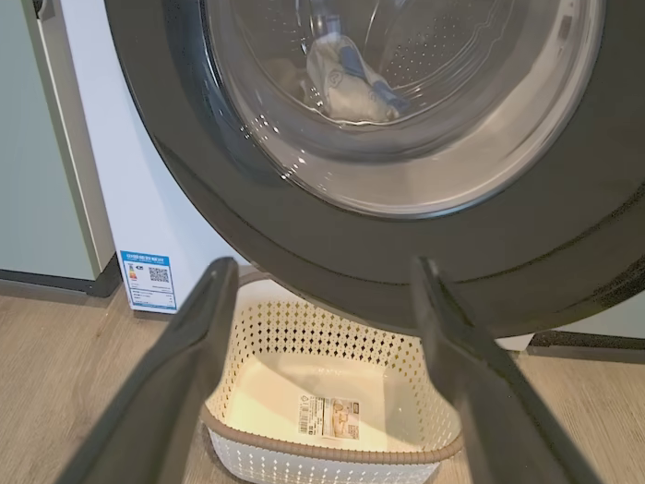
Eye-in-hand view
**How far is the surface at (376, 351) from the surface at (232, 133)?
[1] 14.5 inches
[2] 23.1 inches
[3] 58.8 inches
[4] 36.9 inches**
[1]

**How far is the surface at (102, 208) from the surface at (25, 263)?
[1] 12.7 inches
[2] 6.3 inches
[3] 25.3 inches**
[2]

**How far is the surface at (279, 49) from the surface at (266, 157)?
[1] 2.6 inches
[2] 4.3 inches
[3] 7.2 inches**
[2]

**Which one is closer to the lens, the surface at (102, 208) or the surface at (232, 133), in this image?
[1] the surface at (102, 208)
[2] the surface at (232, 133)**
[2]

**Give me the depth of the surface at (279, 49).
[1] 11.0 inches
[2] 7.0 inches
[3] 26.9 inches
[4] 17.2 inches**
[4]

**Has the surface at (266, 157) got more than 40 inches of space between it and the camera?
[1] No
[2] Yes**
[1]

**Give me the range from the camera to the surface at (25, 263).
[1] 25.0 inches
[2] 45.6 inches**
[1]

